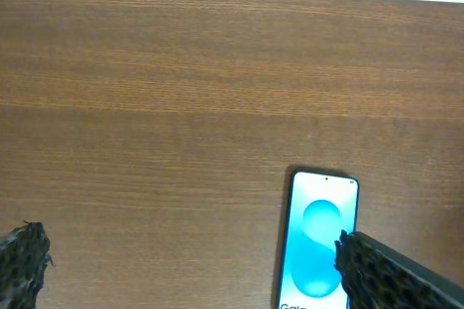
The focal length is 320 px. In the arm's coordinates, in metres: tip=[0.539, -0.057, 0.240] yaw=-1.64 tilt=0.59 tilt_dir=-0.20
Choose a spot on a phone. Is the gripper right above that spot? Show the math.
Phone: at (322, 208)
Spot straight below the gripper: (177, 195)
Error right in the picture: about 0.157 m
Error up in the picture: about -0.013 m
Picture right, in the arm's axes = (cos(yaw), sin(yaw)) = (cos(-1.64), sin(-1.64)) = (-0.069, -0.998)
Picture up, in the arm's axes = (-sin(yaw), cos(yaw)) = (0.998, -0.069)
Move = error right * picture right + error up * picture up = 0.157 * (-0.069, -0.998) + (-0.013) * (0.998, -0.069) = (-0.024, -0.156) m
Goal = tip + move = (0.539, -0.057) + (-0.024, -0.156) = (0.515, -0.213) m
Length of the move = sqrt((-0.024)^2 + (-0.156)^2) = 0.158 m
Lined up (within 0.02 m)? 0.158 >= 0.02, so no
